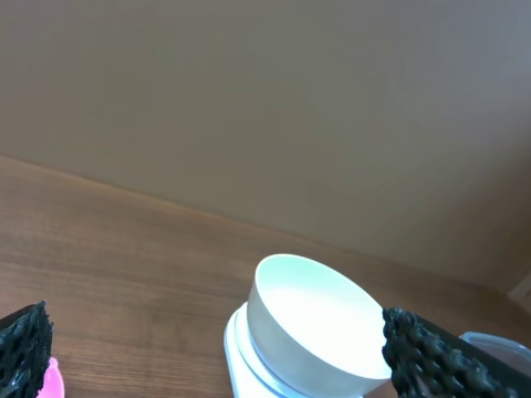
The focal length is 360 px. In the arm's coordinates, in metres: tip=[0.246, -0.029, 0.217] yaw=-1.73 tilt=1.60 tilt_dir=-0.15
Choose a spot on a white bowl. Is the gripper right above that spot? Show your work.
White bowl: at (314, 315)
Where the gripper would land: below the picture
Error right in the picture ≈ 0.187 m
Error up in the picture ≈ 0.267 m
Picture right, in the arm's axes = (cos(yaw), sin(yaw)) = (cos(-1.73), sin(-1.73)) = (-0.159, -0.987)
Picture up, in the arm's axes = (-sin(yaw), cos(yaw)) = (0.987, -0.159)
Move = error right × picture right + error up × picture up = 0.187 × (-0.159, -0.987) + 0.267 × (0.987, -0.159) = (0.234, -0.227) m
Goal = tip + move = (0.246, -0.029) + (0.234, -0.227) = (0.480, -0.256) m
Distance to move = √(0.234² + (-0.227)²) = 0.326 m
Lined up (within 0.02 m)? 0.326 ≥ 0.02, so no
